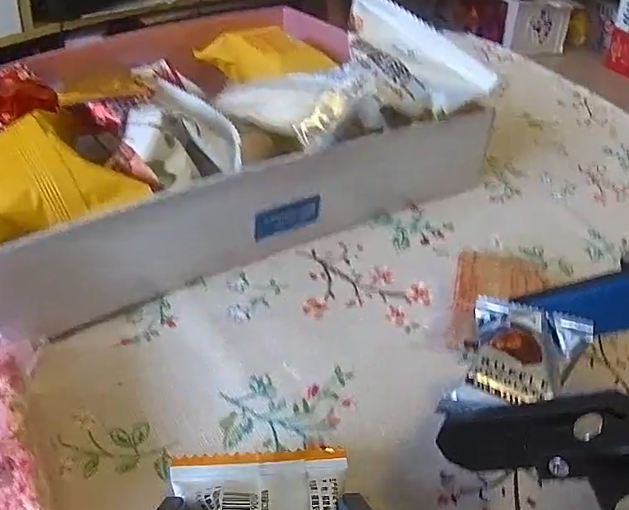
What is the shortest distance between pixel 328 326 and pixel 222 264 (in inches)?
2.07

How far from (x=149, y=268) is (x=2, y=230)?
0.201 ft

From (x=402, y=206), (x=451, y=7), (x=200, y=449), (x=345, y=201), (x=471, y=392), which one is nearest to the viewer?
(x=471, y=392)

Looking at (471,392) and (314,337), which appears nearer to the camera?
(471,392)

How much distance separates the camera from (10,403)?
17.3cm

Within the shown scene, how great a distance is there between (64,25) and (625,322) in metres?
1.023

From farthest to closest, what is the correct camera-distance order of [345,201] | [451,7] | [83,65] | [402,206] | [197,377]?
[451,7] > [83,65] > [402,206] > [345,201] > [197,377]

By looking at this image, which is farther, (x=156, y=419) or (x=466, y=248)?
(x=466, y=248)

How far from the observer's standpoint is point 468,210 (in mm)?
313

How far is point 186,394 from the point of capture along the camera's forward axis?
0.209m

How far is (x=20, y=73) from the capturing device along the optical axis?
0.288 m

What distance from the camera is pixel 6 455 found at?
157 millimetres

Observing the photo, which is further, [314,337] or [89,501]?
[314,337]

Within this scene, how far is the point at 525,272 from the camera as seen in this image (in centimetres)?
24.1

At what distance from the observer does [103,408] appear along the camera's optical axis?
0.202m

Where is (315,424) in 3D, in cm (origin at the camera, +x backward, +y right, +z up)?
(-20.0, 0.1, -5.6)

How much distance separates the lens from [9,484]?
150 millimetres

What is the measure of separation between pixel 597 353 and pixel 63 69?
1.104 feet

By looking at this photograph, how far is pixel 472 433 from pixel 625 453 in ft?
0.152

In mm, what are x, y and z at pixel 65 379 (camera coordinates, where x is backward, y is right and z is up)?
(-210, -91, -44)

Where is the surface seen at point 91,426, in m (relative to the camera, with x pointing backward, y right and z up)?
(-0.196, -0.076, -0.057)

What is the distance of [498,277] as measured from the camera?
237 millimetres

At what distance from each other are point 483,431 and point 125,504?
11.0 cm
